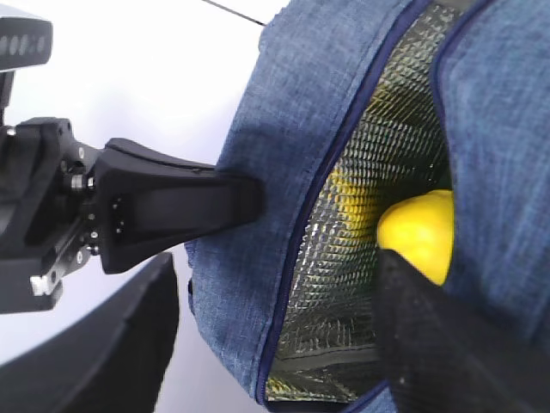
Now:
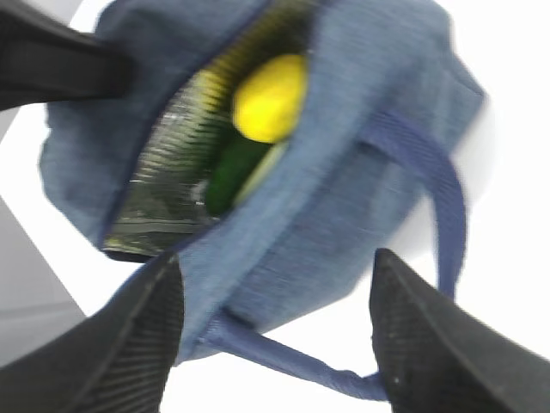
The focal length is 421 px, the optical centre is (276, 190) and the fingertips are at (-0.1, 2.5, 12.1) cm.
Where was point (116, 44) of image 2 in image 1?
[235, 169]
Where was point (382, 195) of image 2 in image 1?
out of view
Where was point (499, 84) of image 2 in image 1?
out of view
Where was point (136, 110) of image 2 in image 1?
[275, 231]
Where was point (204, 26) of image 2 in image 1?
[314, 125]
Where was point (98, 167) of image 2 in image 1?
[246, 301]
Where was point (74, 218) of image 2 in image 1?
[230, 365]
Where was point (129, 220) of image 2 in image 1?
[302, 353]
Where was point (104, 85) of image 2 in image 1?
[234, 213]
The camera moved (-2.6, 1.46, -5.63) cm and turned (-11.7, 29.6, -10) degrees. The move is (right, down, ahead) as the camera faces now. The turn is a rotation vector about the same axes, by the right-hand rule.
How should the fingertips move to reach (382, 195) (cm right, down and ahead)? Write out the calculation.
Same point in image 1: out of view, so can't triangulate
Estimated depth ≈ 18.8 cm
Right of the camera = (x - centre x) × depth / focal length = (382 - 276) × 18.8 / 421 = 4.7 cm
Down from the camera = (y - centre y) × depth / focal length = (195 - 190) × 18.8 / 421 = 0.2 cm
Offset = (right, down, depth) - fingertips = (4.7, 0.2, 18.8) - (-0.1, 2.5, 12.1) = (4.8, -2.3, 6.7) cm
Between the fingers? no
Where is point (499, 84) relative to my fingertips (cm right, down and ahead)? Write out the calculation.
Same point in image 1: out of view, so can't triangulate
Estimated depth ≈ 30.2 cm
Right of the camera ≈ 15.8 cm
Down from the camera ≈ -7.5 cm
Offset = (right, down, depth) - fingertips = (15.8, -7.5, 30.2) - (-0.1, 2.5, 12.1) = (15.9, -10.0, 18.1) cm
Between the fingers? no
